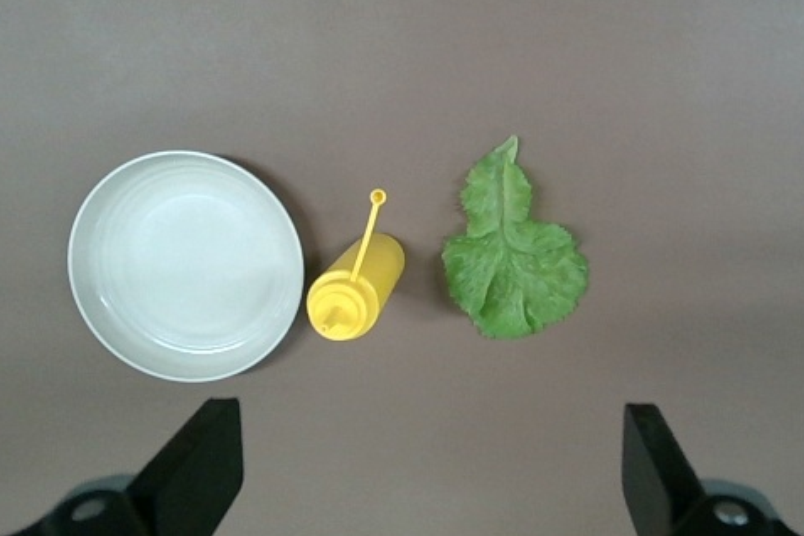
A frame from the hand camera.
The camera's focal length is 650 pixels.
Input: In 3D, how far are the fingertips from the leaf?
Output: Straight-line range from the fingertips to the leaf: 38.5 cm.
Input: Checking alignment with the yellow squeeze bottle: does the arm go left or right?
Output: From the hand's current position, the yellow squeeze bottle is to the left.
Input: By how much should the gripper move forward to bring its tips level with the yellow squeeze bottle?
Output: The approach-axis offset between the TCP and the yellow squeeze bottle is 24.6 cm.
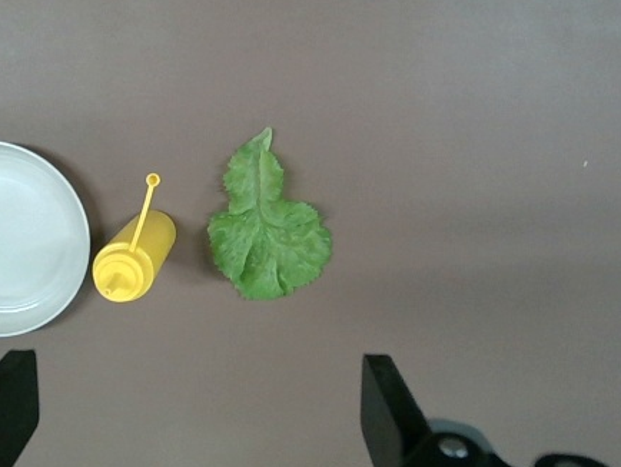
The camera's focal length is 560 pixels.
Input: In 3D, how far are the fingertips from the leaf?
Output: Straight-line range from the fingertips to the leaf: 38.4 cm.
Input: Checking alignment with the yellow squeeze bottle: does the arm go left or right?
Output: From the hand's current position, the yellow squeeze bottle is to the left.
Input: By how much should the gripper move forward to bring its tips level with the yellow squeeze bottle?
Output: The approach-axis offset between the TCP and the yellow squeeze bottle is 24.5 cm.
